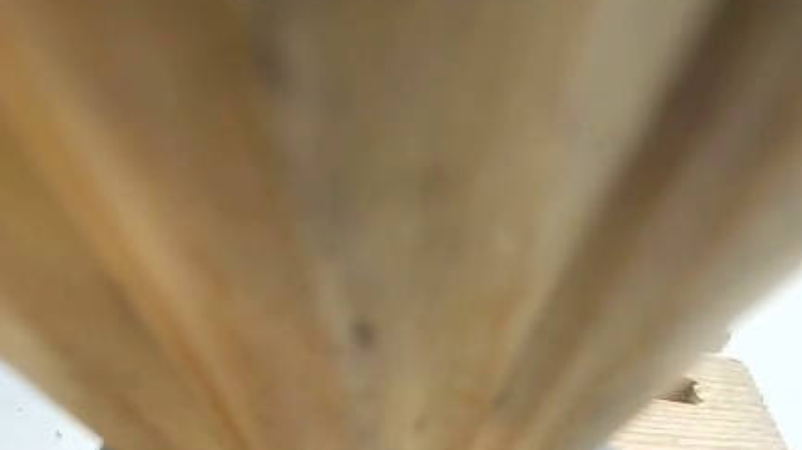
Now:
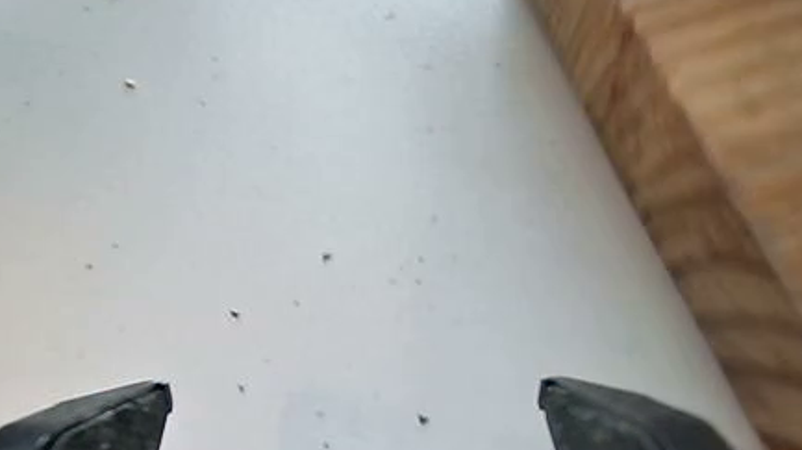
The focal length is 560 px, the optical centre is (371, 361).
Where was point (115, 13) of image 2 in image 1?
hidden
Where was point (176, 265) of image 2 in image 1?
out of view
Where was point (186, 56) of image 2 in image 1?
hidden
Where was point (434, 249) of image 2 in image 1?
out of view
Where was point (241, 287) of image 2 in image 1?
out of view
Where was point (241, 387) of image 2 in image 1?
out of view
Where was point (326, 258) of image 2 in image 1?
out of view
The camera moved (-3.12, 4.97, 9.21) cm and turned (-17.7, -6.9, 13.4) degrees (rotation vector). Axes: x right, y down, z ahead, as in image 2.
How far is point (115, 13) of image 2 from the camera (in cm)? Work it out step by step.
Match in image 1: hidden, so can't triangulate
Depth ≈ 16.1 cm
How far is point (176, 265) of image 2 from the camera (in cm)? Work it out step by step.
Match in image 1: out of view, so can't triangulate
Depth ≈ 13.1 cm
